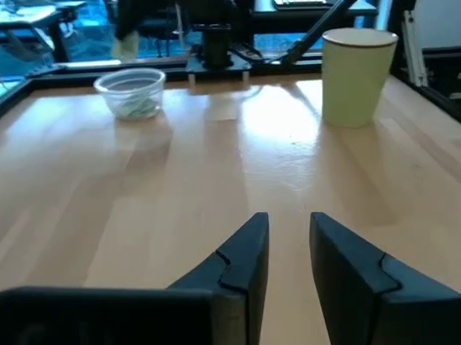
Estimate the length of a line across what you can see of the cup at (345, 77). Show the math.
Real span ≈ 8.4 cm
Edge pixels: (322, 76), (386, 79)
Apparent span = sqrt((386 - 322)^2 + (79 - 76)^2) = 64 px
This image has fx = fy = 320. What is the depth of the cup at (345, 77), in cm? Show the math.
Depth = focal length * real span / apparent span = 320 * 8.4 / 64 = 42.0 cm
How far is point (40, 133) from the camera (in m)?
0.469
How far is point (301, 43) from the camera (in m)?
0.636
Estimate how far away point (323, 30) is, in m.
0.617
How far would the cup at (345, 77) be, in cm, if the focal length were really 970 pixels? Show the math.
Depth = focal length * real span / apparent span = 970 * 8.4 / 64 = 127.3 cm
